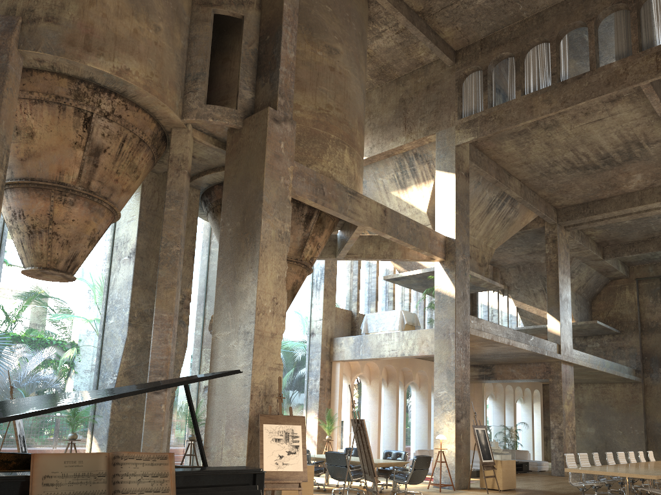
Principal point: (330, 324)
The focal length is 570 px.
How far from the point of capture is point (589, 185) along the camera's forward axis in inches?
722

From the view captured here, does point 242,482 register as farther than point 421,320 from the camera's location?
No

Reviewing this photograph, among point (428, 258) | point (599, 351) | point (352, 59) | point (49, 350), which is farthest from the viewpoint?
point (49, 350)

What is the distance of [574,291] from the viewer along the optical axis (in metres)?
26.3

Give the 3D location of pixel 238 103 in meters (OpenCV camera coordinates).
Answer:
(-1.56, -3.75, 9.64)

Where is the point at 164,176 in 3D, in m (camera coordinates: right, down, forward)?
(-3.42, -3.05, 11.73)

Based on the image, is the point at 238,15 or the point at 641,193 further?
the point at 641,193

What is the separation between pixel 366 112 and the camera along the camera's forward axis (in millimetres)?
17372

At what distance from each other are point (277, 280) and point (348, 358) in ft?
26.8

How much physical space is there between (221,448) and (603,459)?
2338cm

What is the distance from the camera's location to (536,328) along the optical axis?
26314 millimetres

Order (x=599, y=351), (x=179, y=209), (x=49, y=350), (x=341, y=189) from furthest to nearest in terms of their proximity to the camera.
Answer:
(x=49, y=350), (x=599, y=351), (x=341, y=189), (x=179, y=209)

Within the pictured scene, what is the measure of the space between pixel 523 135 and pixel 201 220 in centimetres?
3808

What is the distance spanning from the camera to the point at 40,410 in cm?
154

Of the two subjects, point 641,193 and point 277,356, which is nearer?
point 277,356

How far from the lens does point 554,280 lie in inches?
790

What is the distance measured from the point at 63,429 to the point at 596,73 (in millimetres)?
40409

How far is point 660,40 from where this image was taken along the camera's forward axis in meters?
12.2

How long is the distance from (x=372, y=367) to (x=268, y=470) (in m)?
11.1

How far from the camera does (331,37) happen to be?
12.1 m

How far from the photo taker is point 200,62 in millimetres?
9612

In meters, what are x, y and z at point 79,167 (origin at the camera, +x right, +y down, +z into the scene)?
(-3.89, -2.43, 8.79)

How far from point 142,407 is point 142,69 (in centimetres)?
619
